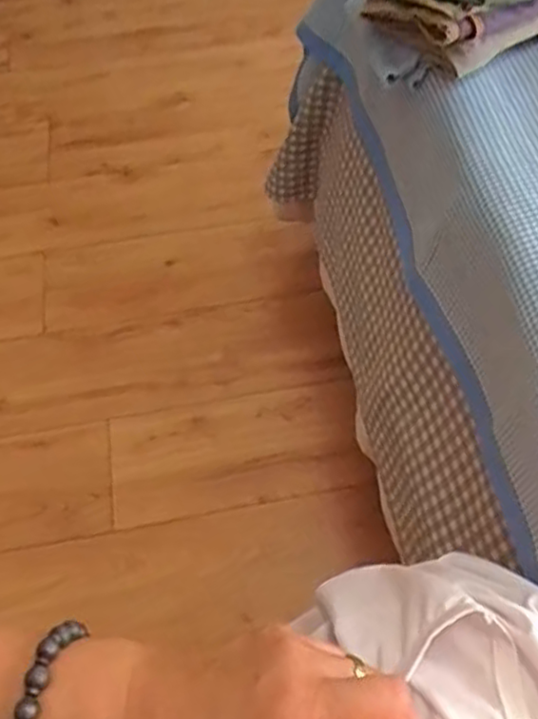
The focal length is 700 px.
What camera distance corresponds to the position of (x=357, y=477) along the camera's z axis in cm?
91.5

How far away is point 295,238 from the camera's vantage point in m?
1.089

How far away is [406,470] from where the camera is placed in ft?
2.177

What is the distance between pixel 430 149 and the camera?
1.826 ft

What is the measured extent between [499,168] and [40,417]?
737 mm

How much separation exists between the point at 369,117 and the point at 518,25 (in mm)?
184

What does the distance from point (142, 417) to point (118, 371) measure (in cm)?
8.5

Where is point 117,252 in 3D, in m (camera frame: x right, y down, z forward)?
(-0.237, -0.168, 1.113)

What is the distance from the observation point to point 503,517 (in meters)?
0.521

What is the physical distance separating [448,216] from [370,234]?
0.597ft

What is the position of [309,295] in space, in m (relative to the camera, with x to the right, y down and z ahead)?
(0.061, -0.097, 1.056)

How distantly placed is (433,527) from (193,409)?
0.447 m

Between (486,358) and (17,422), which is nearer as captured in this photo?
(486,358)

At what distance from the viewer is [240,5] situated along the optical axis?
1265mm

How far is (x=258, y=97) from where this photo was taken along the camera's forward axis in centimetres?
116.0

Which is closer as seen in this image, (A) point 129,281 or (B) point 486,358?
(B) point 486,358

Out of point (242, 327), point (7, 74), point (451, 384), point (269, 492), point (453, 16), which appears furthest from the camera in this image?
point (7, 74)

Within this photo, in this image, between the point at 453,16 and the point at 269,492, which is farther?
the point at 269,492

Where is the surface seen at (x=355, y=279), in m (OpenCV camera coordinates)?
(0.095, -0.087, 0.758)

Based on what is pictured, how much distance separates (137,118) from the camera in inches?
45.86

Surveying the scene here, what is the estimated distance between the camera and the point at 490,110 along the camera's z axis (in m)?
0.527

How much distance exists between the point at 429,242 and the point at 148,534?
54.8cm

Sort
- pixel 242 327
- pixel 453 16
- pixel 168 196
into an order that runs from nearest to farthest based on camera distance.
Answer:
1. pixel 453 16
2. pixel 242 327
3. pixel 168 196
